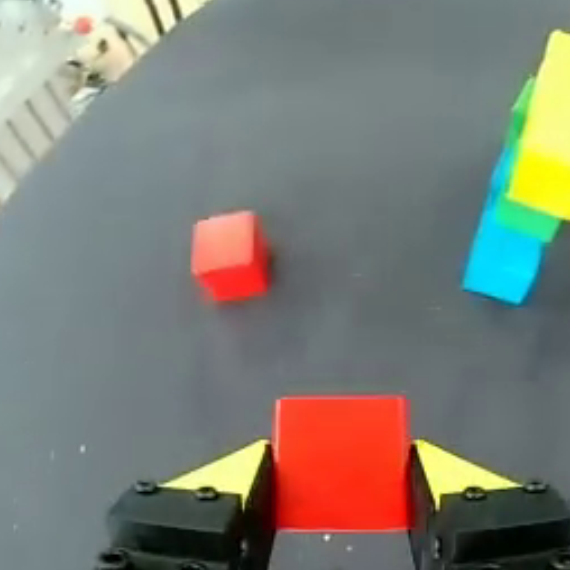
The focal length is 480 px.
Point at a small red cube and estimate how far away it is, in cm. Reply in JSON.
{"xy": [232, 247], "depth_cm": 21.4}
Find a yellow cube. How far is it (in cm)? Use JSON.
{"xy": [559, 162], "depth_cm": 15.5}
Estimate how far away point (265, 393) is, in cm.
21.0
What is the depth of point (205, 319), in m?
0.231
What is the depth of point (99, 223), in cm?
27.3
